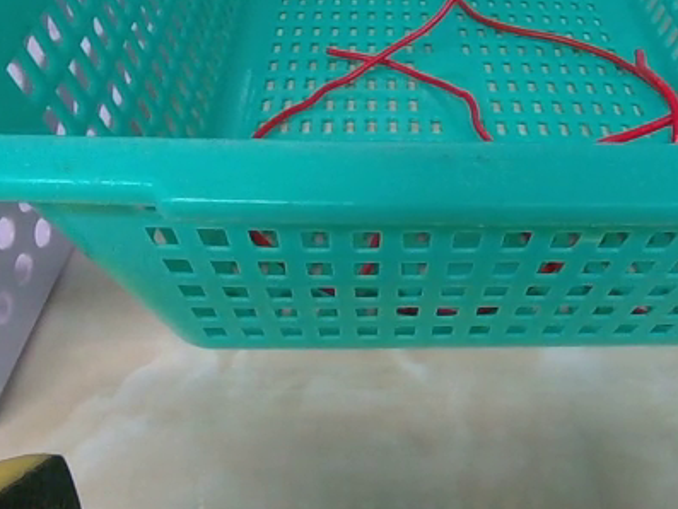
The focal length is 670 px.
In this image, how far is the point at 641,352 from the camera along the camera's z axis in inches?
8.03

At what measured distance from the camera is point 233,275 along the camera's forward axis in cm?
15.8

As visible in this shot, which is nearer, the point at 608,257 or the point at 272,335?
the point at 608,257

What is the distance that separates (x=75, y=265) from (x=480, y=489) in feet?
0.50

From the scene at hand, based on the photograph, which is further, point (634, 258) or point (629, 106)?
point (629, 106)

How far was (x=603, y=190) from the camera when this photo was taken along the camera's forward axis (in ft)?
0.34

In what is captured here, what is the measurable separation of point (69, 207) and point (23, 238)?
78 mm

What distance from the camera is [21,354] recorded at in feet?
0.70

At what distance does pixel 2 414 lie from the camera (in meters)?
0.20

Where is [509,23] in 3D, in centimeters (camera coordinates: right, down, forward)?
(8.7, -11.7, 33.0)

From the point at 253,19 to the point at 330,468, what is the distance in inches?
8.97

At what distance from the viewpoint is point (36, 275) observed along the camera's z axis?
8.33 inches

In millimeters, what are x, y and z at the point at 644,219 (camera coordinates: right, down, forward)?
(50, -6, 106)

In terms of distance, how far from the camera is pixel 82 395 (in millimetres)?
203

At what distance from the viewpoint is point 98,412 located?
200 millimetres

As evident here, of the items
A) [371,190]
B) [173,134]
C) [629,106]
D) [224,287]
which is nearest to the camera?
[371,190]

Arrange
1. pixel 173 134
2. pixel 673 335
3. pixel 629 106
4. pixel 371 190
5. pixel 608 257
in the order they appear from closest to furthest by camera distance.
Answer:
pixel 371 190 < pixel 608 257 < pixel 673 335 < pixel 173 134 < pixel 629 106

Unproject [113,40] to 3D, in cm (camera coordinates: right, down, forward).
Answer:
(-6.5, -6.3, 20.1)

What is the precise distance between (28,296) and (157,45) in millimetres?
91

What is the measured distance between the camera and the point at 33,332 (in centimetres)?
21.9

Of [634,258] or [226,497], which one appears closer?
[634,258]

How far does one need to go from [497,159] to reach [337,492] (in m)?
0.11

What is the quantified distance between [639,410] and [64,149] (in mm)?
167
